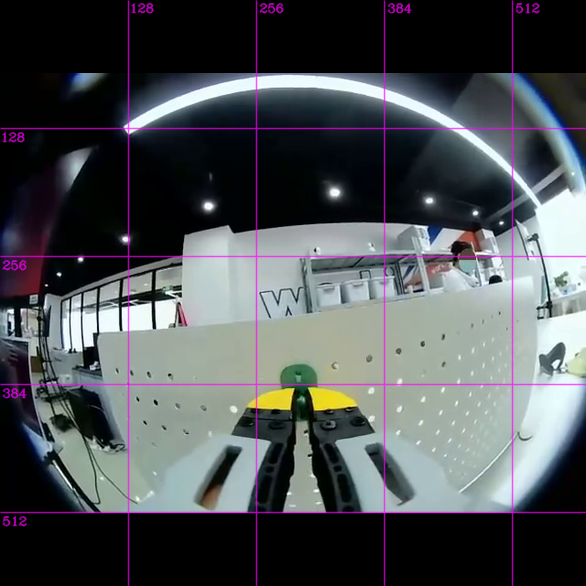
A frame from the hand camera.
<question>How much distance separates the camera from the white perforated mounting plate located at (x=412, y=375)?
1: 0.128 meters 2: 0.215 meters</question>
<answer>1: 0.128 meters</answer>
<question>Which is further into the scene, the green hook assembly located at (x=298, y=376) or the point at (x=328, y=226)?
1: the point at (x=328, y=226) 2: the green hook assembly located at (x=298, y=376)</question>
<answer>1: the point at (x=328, y=226)</answer>
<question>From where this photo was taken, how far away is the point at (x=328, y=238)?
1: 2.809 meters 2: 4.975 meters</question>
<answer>1: 2.809 meters</answer>
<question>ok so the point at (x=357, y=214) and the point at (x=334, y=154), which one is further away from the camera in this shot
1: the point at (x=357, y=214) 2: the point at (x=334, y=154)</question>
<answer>1: the point at (x=357, y=214)</answer>
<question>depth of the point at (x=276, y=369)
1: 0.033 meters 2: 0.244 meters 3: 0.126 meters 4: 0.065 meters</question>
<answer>3: 0.126 meters</answer>
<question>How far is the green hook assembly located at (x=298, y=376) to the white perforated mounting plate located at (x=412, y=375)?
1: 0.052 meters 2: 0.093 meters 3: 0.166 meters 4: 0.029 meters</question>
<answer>2: 0.093 meters</answer>
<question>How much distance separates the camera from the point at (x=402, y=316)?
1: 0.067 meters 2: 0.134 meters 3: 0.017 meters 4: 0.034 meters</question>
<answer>2: 0.134 meters</answer>
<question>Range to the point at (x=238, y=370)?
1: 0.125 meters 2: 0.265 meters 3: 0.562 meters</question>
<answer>1: 0.125 meters</answer>
